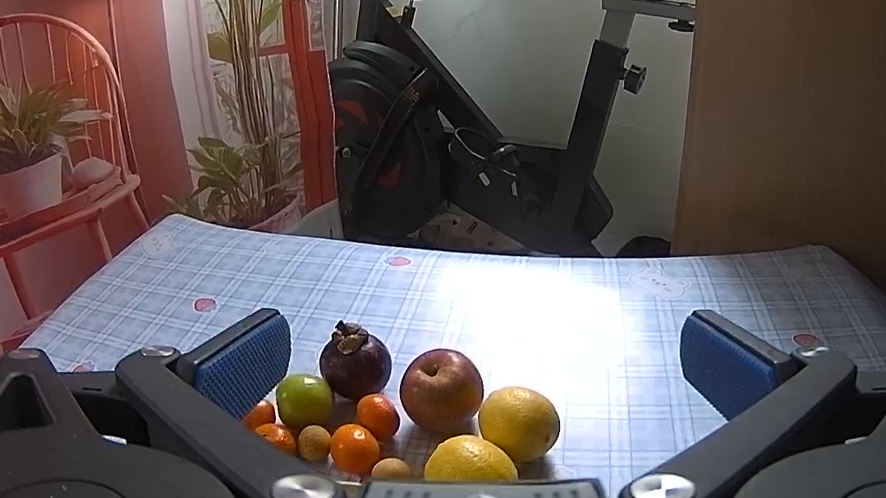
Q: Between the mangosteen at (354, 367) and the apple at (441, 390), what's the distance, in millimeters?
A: Around 81 millimeters.
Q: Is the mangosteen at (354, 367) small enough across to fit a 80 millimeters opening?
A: Yes.
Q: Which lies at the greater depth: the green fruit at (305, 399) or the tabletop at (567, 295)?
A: The tabletop.
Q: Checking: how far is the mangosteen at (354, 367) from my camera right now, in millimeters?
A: Around 475 millimeters.
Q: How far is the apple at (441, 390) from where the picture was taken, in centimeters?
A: Around 44.0 centimeters.
